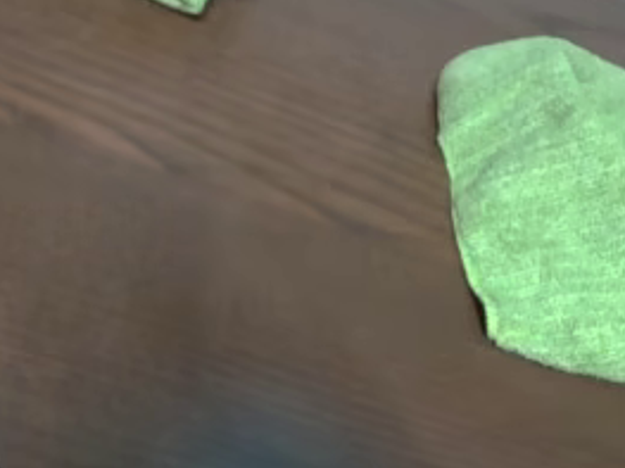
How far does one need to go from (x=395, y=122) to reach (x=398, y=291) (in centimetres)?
10.7

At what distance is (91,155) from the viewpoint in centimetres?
30.7

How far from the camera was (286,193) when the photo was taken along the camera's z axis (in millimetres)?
328

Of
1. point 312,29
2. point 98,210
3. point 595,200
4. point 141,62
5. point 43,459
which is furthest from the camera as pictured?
point 312,29

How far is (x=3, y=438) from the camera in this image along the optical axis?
22.8 cm

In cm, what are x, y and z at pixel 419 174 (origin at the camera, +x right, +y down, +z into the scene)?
(5.1, -2.9, 36.6)

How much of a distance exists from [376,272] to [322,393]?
0.063 meters

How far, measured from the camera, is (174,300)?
0.276 m

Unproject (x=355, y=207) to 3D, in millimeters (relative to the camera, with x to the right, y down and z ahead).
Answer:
(19, -12, 336)

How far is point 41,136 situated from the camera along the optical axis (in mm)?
304

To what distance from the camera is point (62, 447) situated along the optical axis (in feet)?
0.761

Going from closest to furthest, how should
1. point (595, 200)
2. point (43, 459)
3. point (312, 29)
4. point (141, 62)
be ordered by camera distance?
point (43, 459) < point (595, 200) < point (141, 62) < point (312, 29)

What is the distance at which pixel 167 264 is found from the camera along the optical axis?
0.934ft

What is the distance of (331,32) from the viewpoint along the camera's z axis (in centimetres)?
41.8

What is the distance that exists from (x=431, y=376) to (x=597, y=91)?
173mm

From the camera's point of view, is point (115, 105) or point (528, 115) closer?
point (115, 105)

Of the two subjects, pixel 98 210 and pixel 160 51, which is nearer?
pixel 98 210

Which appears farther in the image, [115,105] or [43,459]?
[115,105]

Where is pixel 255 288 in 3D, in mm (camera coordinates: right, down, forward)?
(-21, 20, 291)

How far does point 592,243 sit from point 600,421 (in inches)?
2.81

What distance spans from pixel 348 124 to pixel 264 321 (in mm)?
127

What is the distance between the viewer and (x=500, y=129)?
0.359 m
